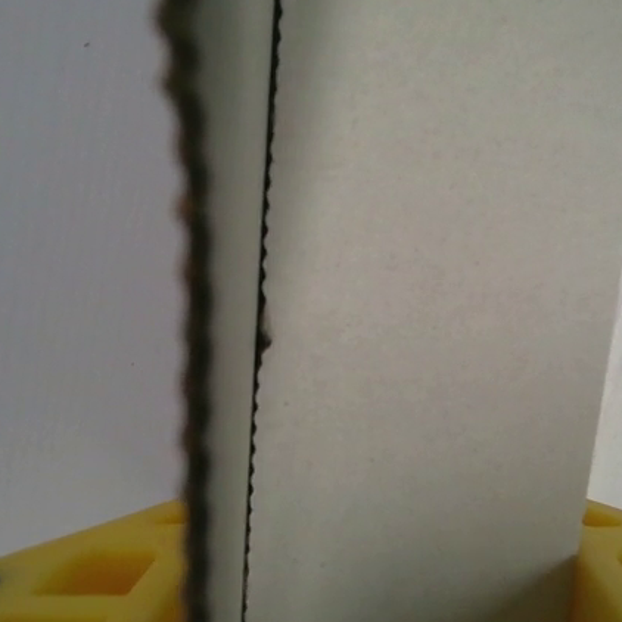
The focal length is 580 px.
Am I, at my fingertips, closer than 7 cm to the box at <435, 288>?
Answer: yes
